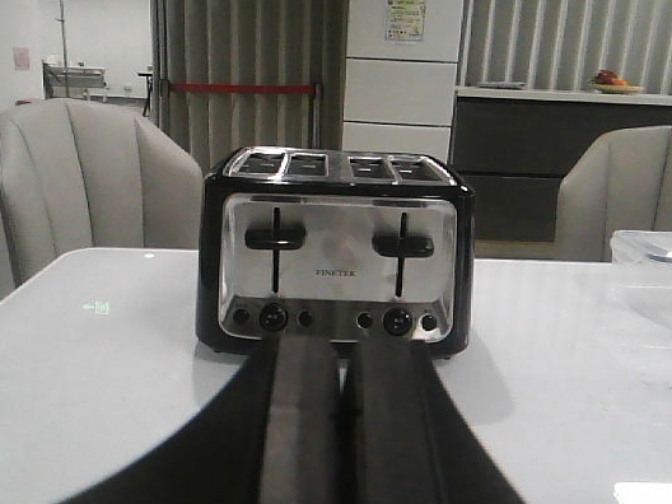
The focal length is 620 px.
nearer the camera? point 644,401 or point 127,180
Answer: Point 644,401.
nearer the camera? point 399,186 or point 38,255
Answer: Point 399,186.
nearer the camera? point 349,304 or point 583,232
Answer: Point 349,304.
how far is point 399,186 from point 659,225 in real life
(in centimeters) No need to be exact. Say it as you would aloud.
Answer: One hundred thirty-six centimetres.
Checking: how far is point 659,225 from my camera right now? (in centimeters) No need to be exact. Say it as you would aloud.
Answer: One hundred sixty-five centimetres.
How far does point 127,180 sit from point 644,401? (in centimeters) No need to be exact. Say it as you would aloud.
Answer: One hundred thirty centimetres.
